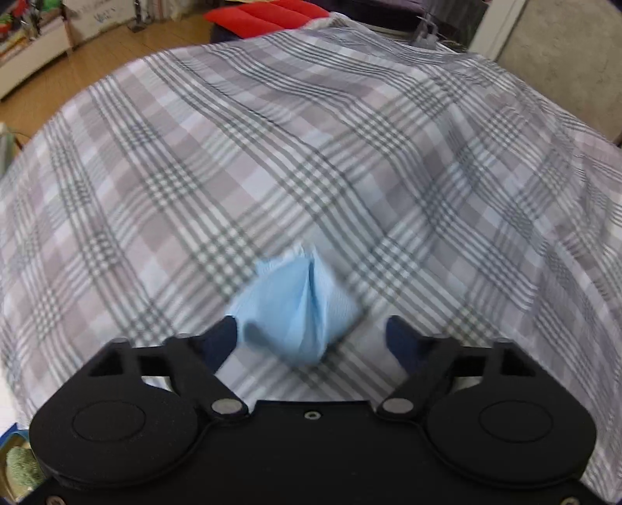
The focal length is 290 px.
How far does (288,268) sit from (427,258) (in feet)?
0.45

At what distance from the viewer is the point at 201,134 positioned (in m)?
0.25

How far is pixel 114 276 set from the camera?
0.20m

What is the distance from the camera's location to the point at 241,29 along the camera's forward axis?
622mm

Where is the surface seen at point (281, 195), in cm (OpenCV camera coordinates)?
(-2.7, -4.7, 23.2)

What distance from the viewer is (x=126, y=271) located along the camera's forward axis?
208 mm

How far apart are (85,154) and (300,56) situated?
1.047 feet

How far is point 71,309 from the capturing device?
0.610 feet

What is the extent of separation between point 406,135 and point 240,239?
0.625 ft

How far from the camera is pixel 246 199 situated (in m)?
0.23

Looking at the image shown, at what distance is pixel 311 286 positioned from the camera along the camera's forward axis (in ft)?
0.57

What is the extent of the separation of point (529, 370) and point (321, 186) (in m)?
0.20

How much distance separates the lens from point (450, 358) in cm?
8.2

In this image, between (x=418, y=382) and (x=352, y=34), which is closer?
(x=418, y=382)

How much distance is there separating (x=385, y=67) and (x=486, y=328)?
1.069 ft

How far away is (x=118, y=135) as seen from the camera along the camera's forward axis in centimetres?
25.1

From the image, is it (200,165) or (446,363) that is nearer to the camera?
(446,363)

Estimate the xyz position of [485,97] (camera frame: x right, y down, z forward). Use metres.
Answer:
(0.239, -0.218, 0.310)

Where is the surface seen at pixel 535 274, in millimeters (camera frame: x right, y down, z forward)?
(248, 24, 255)

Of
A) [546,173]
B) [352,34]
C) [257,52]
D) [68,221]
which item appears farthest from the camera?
[352,34]

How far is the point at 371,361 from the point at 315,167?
6.37 inches

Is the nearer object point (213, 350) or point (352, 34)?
point (213, 350)

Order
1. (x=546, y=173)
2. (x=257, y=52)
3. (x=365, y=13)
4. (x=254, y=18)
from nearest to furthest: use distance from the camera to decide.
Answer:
(x=546, y=173) → (x=257, y=52) → (x=254, y=18) → (x=365, y=13)
